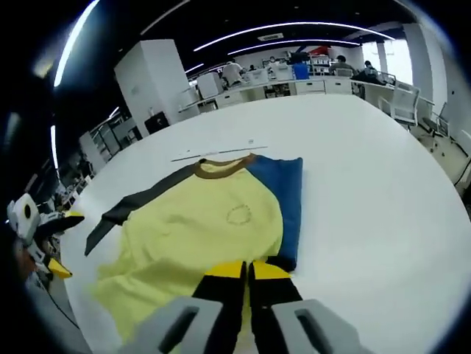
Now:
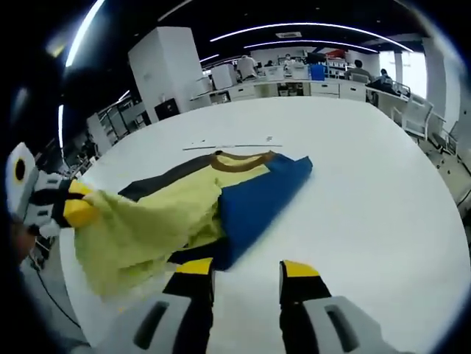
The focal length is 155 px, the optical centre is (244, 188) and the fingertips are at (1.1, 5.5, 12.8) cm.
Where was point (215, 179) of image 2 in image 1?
[199, 187]
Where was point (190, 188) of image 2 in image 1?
[177, 198]
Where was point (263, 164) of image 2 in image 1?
[244, 167]
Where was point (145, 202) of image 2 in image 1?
[135, 216]
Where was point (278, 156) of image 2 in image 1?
[258, 158]
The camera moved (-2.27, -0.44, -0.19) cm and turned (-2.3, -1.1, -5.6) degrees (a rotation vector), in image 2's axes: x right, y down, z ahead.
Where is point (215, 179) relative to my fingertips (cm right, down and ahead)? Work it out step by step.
Same point in image 1: (199, 187)
Lens distortion: too large to triangulate
Depth ≈ 26.9 cm
Right of the camera = (x − centre x) × depth / focal length = (215 − 244) × 26.9 / 155 = -5.0 cm
Down from the camera = (y − centre y) × depth / focal length = (179 − 188) × 26.9 / 155 = -1.6 cm
Offset = (right, down, depth) − fingertips = (-5.0, -1.6, 26.9) − (1.1, 5.5, 12.8) = (-6.1, -7.1, 14.1) cm
Is that point where the fingertips would close? no
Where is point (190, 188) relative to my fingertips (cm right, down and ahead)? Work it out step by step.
Same point in image 1: (177, 198)
Lens distortion: too large to triangulate
Depth ≈ 26.9 cm
Right of the camera ≈ -9.6 cm
Down from the camera ≈ 0.0 cm
Offset = (right, down, depth) − fingertips = (-9.6, 0.0, 26.9) − (1.1, 5.5, 12.8) = (-10.7, -5.5, 14.1) cm
Is that point where the fingertips would close? no
